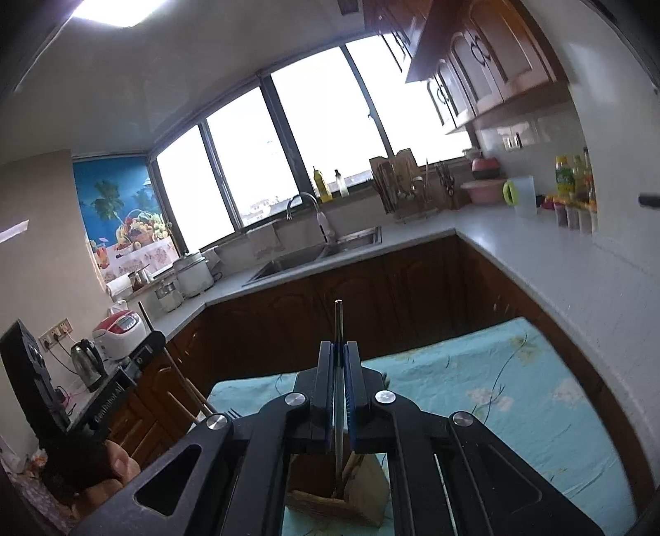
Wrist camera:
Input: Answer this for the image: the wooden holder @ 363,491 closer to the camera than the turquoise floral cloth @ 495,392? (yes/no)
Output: Yes
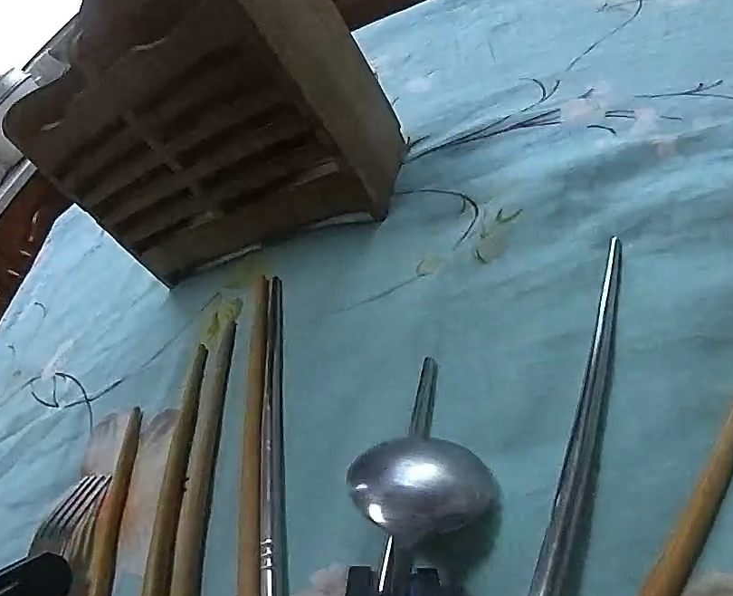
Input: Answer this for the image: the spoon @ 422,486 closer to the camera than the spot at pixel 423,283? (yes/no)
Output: Yes
